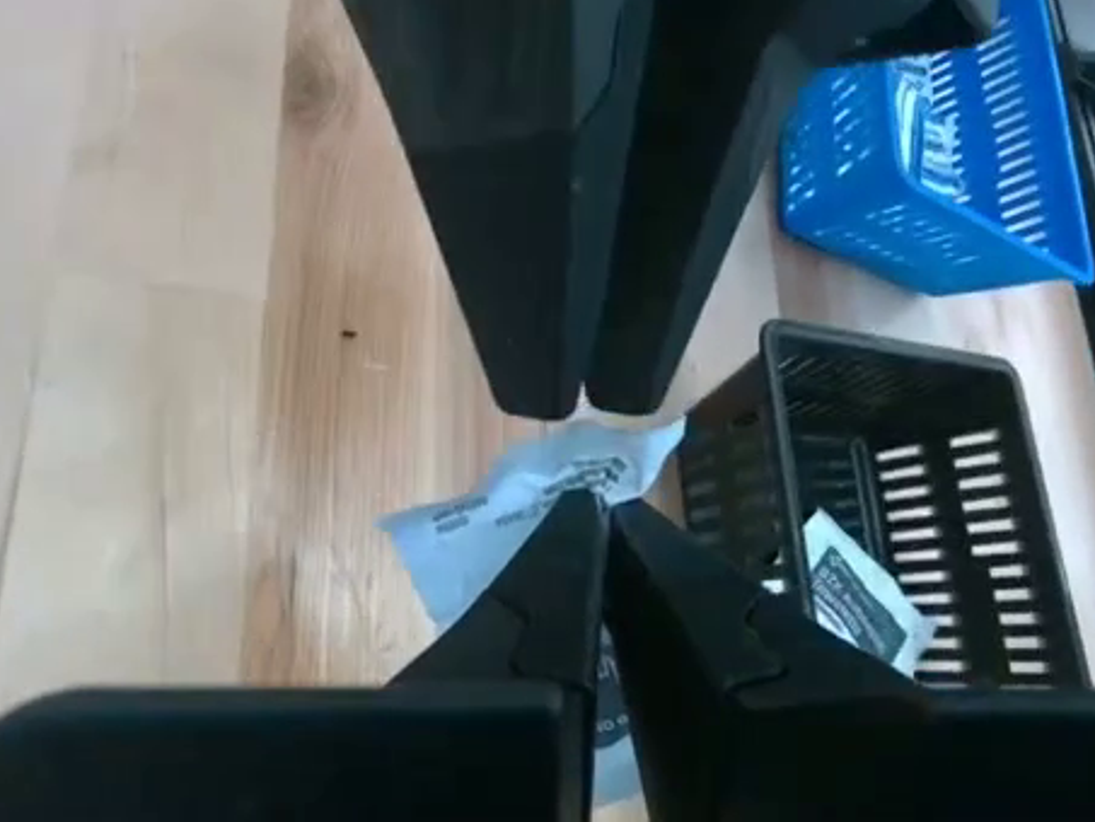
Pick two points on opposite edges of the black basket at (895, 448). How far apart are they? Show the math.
True size ≈ 11.3 cm
Edge pixels: (680, 472), (1052, 537)
Size in the image = √((1052 − 680)² + (537 − 472)²) = 378 px
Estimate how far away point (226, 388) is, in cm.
17.5
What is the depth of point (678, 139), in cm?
11.4
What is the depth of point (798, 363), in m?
0.211
